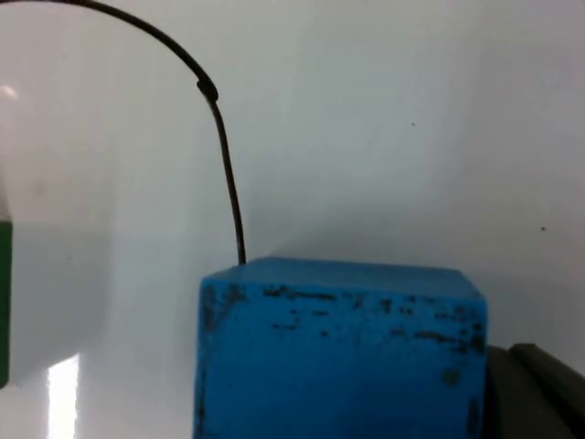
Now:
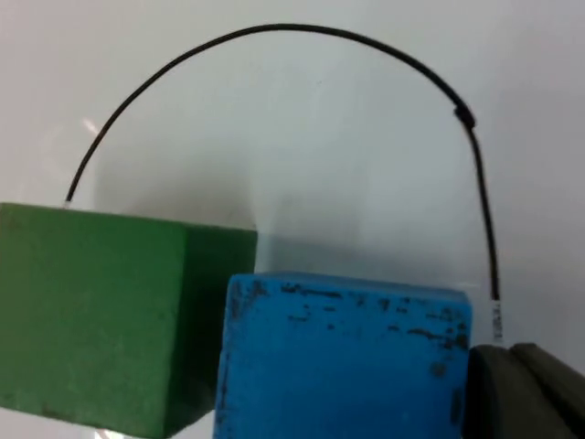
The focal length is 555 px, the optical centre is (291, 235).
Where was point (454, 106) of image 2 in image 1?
[197, 79]
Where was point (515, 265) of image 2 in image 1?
[264, 243]
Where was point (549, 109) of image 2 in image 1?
[289, 80]
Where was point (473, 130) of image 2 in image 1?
[218, 103]
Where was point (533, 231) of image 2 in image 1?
[278, 208]
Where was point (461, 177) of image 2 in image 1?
[209, 155]
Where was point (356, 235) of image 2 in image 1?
[111, 220]
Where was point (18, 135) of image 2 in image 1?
out of view
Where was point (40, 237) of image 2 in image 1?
out of view
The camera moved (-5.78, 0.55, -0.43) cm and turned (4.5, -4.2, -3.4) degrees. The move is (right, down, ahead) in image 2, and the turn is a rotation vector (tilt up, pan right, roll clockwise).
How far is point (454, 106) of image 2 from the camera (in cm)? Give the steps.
In image 1: (197, 79)
Lens distortion: small
Without the rotation = (197, 79) rotated by (-4.5, 4.2, 3.4) degrees = (248, 122)
Disparity in x = 248 - 454 = -206 px
Pixels from centre = 248 - 291 = -43 px
Depth = (focal length * move right - pixels from centre * move ahead) / disparity = (555 * (-5.78) - (-43) * (-0.43)) / (-206) = (-3207.9 - 18.49) / (-206) = -3226.39 / (-206) = 15.7 cm
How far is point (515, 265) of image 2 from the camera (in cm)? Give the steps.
In image 1: (264, 243)
Lens distortion: small
Without the rotation = (264, 243) rotated by (-4.5, 4.2, 3.4) degrees = (303, 286)
Disparity in x = 303 - 515 = -212 px
Pixels from centre = 303 - 291 = 12 px
Depth = (focal length * move right - pixels from centre * move ahead) / disparity = (555 * (-5.78) - 12 * (-0.43)) / (-212) = (-3207.9 - (-5.16)) / (-212) = -3202.74 / (-212) = 15.1 cm
